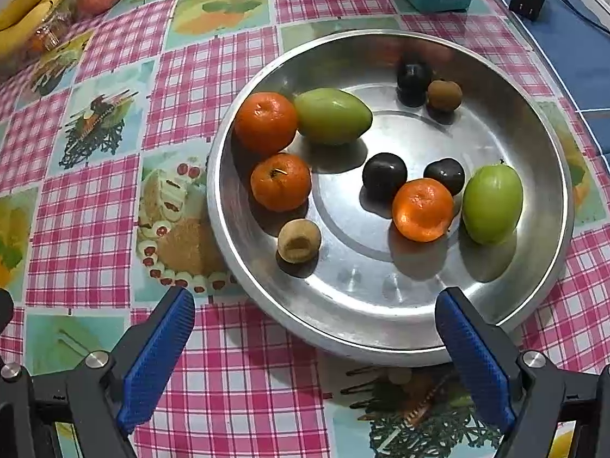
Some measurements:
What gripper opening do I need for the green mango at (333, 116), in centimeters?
4.5

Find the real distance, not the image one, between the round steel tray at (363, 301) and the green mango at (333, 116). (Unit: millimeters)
111

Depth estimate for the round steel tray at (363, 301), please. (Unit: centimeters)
18.4

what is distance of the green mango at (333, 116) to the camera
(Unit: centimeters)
20.0

